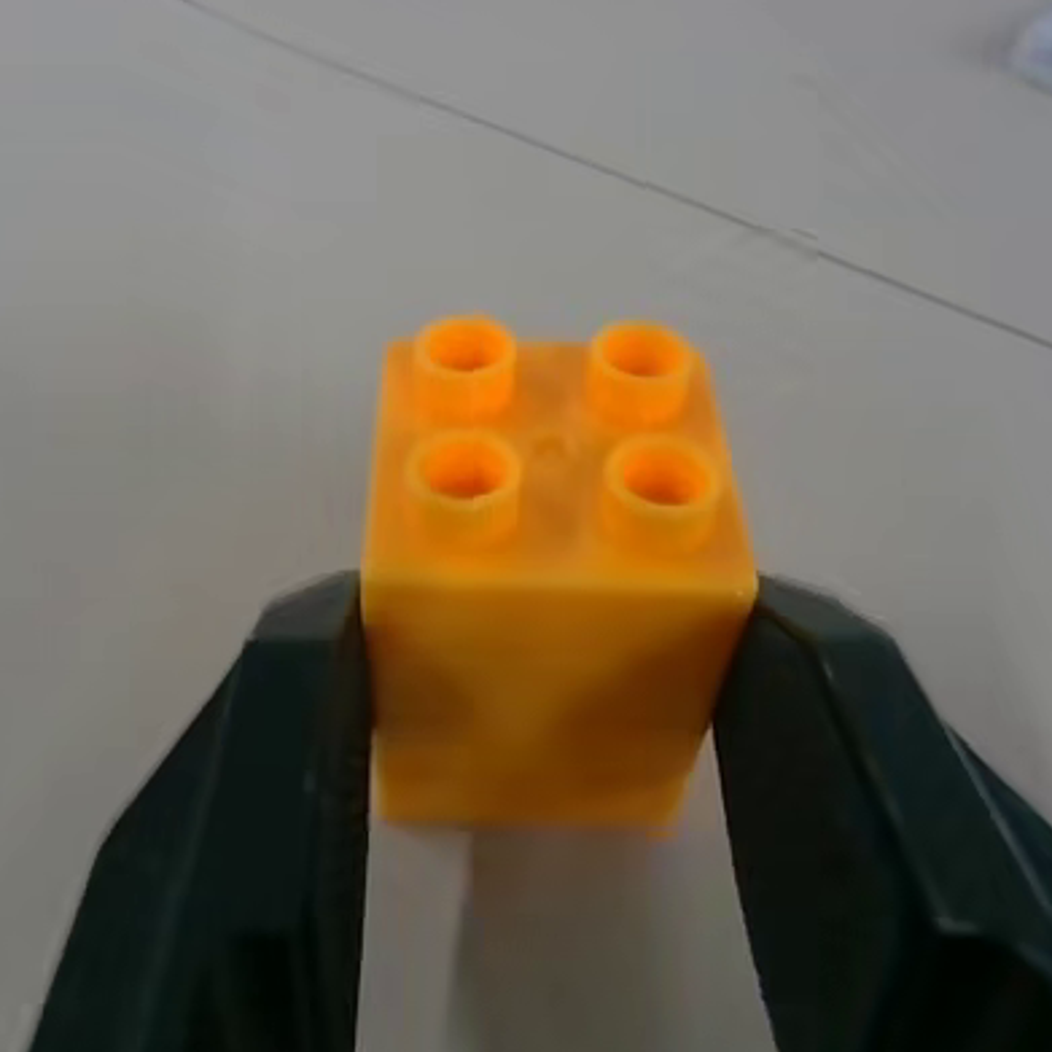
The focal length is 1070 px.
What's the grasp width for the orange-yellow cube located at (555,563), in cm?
About 3 cm, judging by the image.
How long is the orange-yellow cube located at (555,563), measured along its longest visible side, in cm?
Somewhere around 5 cm.
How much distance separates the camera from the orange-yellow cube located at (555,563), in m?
Roughly 0.08 m from the viewpoint.
